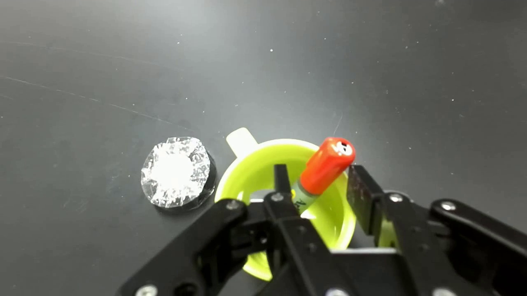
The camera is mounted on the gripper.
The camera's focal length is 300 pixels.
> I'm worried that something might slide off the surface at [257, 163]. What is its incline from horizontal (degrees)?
77
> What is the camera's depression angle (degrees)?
65
